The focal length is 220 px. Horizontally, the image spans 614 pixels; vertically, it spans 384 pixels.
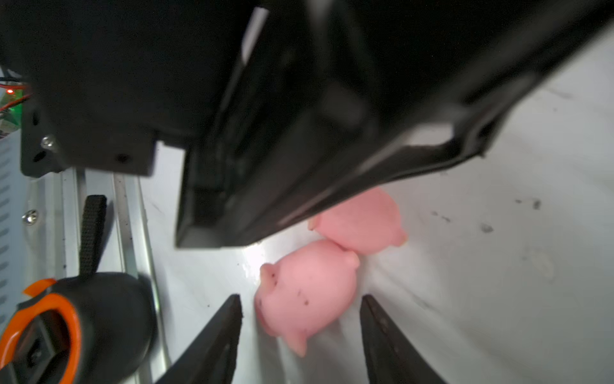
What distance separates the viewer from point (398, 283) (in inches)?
3.93

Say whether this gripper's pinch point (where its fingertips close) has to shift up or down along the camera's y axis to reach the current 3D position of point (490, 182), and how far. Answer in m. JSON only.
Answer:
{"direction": "up", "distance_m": 0.051}

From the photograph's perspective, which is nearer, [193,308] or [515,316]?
[515,316]

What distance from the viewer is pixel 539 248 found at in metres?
0.093

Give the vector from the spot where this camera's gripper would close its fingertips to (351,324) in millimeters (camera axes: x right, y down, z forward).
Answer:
(23, 10, 4)

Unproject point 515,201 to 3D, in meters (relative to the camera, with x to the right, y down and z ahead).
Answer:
(0.100, 0.008, 0.099)

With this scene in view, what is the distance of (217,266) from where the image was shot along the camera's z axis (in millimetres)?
117

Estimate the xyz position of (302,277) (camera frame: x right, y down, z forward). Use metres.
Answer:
(0.001, 0.035, 0.086)

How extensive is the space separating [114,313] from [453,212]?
16.5 cm

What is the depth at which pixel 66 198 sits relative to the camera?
14.6cm

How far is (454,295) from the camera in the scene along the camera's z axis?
0.095 metres

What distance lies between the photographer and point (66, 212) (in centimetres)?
14.3

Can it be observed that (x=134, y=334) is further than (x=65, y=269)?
No

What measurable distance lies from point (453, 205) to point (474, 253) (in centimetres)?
2.1

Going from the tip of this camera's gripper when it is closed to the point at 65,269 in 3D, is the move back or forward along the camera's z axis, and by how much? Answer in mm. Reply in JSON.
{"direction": "forward", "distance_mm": 38}

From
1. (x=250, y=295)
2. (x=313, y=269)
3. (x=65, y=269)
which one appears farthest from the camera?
(x=65, y=269)

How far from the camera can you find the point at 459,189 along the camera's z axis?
104 millimetres

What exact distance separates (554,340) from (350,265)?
0.282ft

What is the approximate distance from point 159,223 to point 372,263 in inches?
4.85

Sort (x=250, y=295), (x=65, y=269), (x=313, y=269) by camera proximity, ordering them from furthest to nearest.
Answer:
(x=65, y=269), (x=250, y=295), (x=313, y=269)

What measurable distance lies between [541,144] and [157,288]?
209 millimetres

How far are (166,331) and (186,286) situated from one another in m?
0.023

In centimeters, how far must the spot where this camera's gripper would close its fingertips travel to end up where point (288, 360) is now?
2.7

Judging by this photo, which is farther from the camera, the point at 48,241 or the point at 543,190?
the point at 48,241

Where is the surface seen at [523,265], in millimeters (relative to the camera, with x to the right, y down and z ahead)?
(97, 33, 93)

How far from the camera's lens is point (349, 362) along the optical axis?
0.096 meters

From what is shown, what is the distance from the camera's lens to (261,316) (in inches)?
3.59
